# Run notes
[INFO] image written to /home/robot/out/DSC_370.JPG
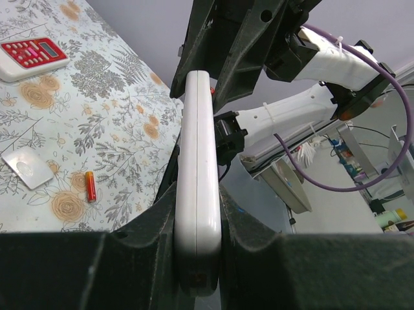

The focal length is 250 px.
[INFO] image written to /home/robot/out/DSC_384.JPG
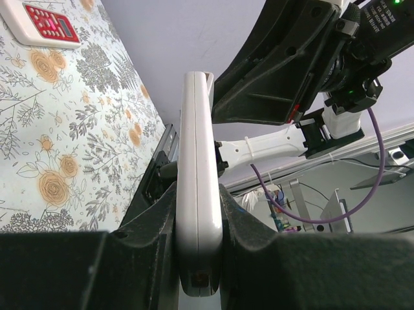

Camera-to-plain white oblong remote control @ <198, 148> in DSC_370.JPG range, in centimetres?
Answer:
11 centimetres
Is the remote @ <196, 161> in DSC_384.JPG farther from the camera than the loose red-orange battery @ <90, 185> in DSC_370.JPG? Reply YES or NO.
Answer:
NO
